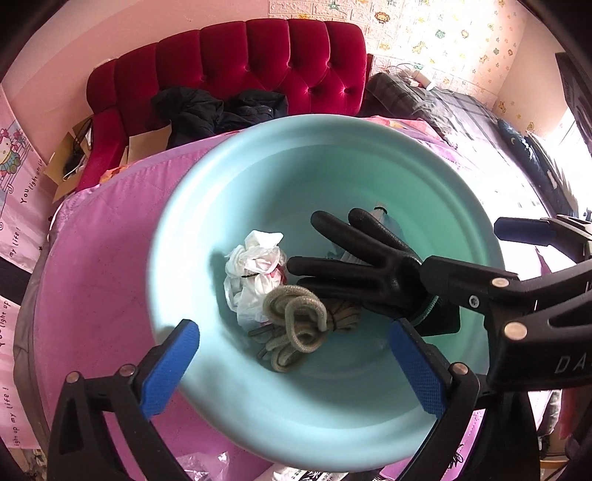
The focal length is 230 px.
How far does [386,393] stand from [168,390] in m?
0.149

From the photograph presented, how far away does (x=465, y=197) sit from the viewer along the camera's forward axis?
6.28 inches

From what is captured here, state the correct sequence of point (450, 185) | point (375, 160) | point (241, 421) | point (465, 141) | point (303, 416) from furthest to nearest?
1. point (465, 141)
2. point (375, 160)
3. point (450, 185)
4. point (303, 416)
5. point (241, 421)

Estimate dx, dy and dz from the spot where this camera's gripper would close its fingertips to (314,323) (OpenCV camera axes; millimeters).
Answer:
(17, 17, 37)

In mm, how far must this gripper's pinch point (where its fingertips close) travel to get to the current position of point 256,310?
46

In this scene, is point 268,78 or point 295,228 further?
point 268,78

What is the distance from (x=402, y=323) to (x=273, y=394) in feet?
0.328

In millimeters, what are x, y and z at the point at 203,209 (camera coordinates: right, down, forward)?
(-66, -35, 158)

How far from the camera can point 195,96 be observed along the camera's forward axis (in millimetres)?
592

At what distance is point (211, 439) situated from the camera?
149mm

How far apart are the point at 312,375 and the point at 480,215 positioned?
208 mm

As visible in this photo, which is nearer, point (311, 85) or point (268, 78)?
point (268, 78)

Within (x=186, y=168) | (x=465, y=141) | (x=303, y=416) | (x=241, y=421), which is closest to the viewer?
(x=241, y=421)

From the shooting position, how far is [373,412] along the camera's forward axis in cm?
12.0

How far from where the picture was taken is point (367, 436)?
9.6 cm

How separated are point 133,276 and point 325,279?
0.203 metres

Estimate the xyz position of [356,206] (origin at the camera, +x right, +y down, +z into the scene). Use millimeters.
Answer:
(70, -54, 236)

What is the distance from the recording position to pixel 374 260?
0.532 ft

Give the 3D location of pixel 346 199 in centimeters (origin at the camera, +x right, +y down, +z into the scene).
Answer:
(5.8, -6.1, 23.3)

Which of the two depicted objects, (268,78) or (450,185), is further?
(268,78)

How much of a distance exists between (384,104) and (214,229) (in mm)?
1218

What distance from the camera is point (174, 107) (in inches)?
23.88

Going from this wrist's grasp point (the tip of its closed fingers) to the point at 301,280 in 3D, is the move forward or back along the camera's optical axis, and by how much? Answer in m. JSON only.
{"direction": "forward", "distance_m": 0.053}

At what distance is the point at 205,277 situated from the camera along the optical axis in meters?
0.163

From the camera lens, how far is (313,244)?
0.752 feet

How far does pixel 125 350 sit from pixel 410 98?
1.291 m

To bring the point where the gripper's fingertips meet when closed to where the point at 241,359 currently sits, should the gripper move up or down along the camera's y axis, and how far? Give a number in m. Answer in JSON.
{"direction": "down", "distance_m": 0.043}
